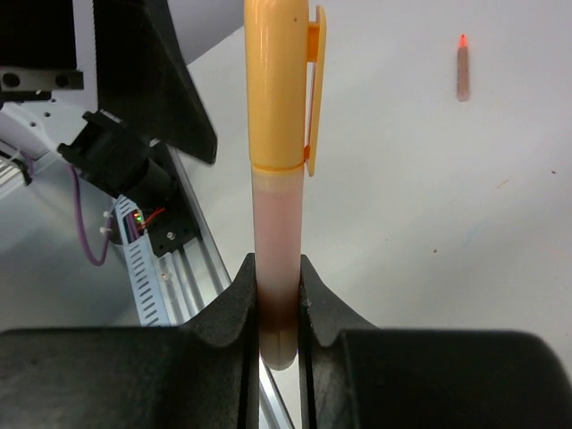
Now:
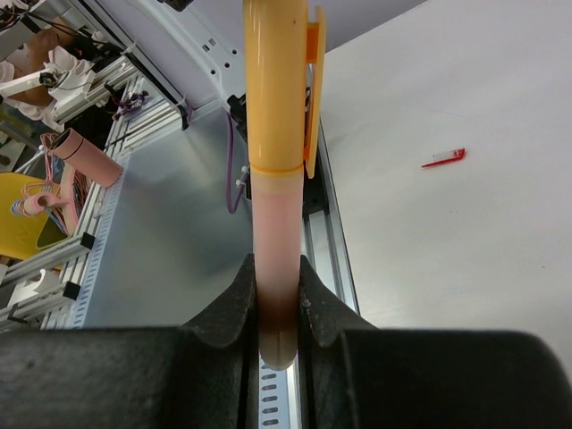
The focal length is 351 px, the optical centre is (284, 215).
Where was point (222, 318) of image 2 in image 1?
on the gripper
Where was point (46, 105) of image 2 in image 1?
out of view
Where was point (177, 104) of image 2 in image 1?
[11, 158]
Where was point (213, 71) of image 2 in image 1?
[33, 124]
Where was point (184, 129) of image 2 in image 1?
[28, 184]
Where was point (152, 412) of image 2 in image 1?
on the gripper
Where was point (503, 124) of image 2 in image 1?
[332, 125]
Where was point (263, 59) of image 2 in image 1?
moved
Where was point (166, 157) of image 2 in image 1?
[13, 220]
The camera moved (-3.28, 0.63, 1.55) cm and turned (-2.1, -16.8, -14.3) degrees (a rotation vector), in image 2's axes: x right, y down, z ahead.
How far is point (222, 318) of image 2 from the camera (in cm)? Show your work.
Match in image 1: it moves with the camera, so can't triangulate
Depth by eye ≈ 8.4 cm
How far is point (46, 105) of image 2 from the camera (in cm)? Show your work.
Match in image 1: out of view, so can't triangulate
Depth by eye ≈ 131.7 cm
